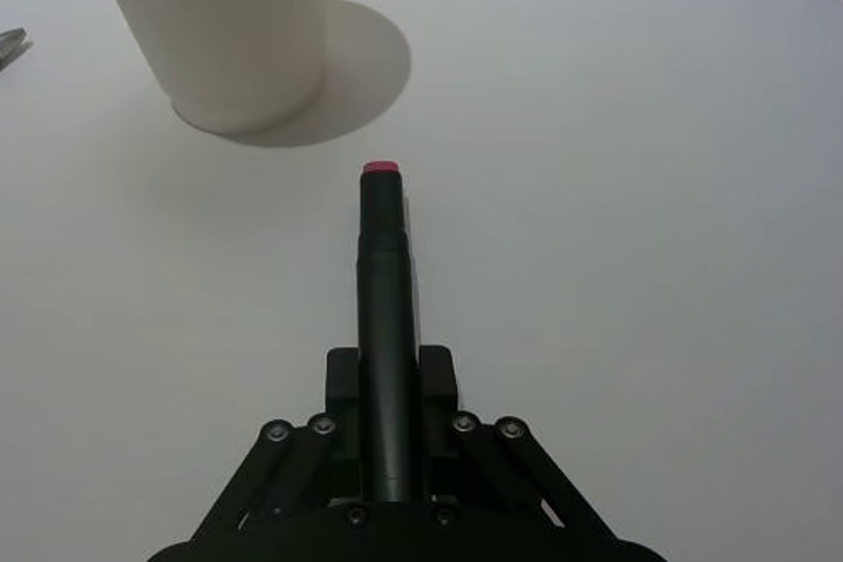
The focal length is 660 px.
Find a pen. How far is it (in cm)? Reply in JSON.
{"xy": [386, 309], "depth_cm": 17.5}
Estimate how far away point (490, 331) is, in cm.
19.1
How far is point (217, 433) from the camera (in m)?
0.18
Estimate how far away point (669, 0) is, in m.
0.28
